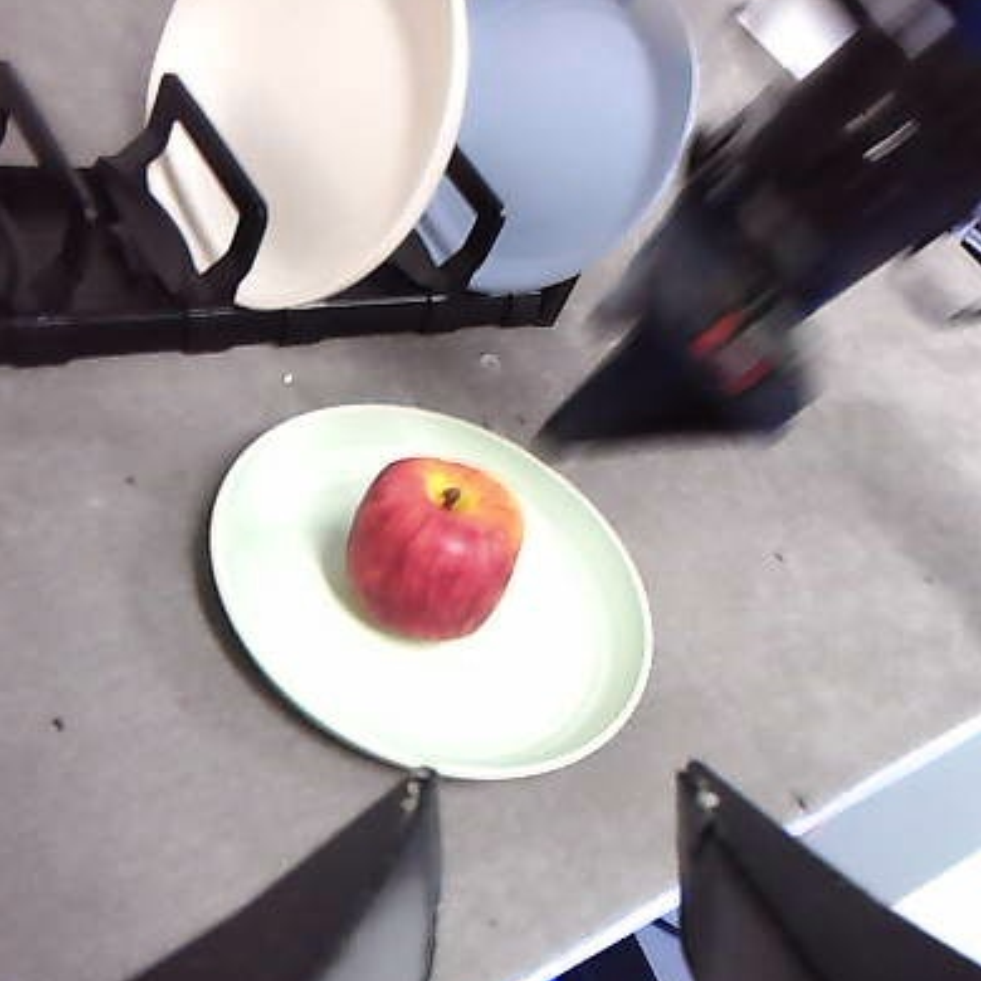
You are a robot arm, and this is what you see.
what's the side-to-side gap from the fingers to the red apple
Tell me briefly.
Best guess: 4.9 centimetres to the left.

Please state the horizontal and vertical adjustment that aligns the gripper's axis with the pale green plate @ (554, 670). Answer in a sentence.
It's 0.2 centimetres to the left and 14.6 centimetres down in the gripper's frame.

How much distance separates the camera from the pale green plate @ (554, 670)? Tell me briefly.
50.7 centimetres, roughly.

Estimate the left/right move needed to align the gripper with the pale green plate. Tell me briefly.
Best guess: 0.2 centimetres to the left.

